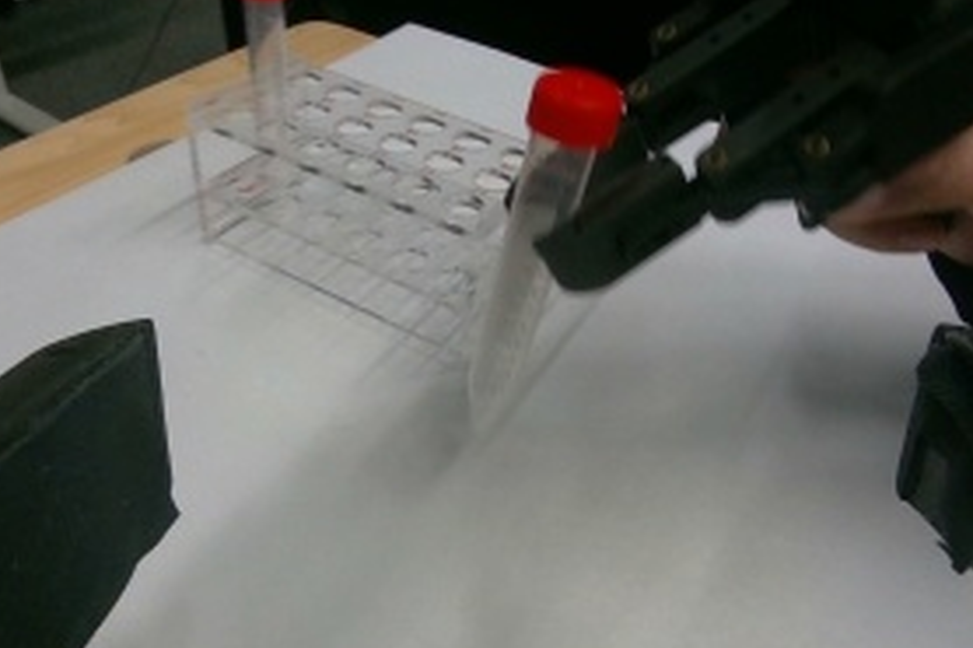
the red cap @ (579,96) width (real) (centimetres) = 2.1
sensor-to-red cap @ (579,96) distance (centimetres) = 17.1
